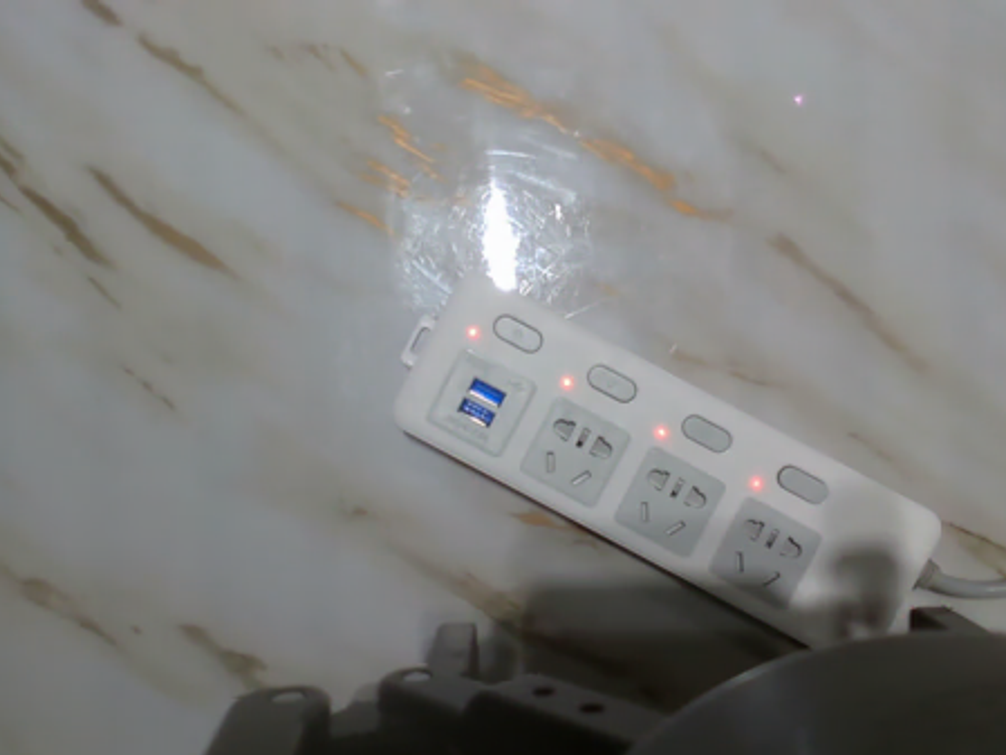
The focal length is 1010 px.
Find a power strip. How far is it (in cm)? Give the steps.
Location: (529, 399)
Endpoints: (411, 337), (906, 597)
Span in pixels = √((906 − 411)² + (597 − 337)²) = 559 px
Real span ≈ 22.6 cm
Distance from the camera = focal length × real span ÷ span in pixels = 1010 × 22.6 ÷ 559 = 40.8 cm
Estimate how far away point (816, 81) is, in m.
0.426
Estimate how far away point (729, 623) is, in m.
0.429
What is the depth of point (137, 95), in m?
0.427
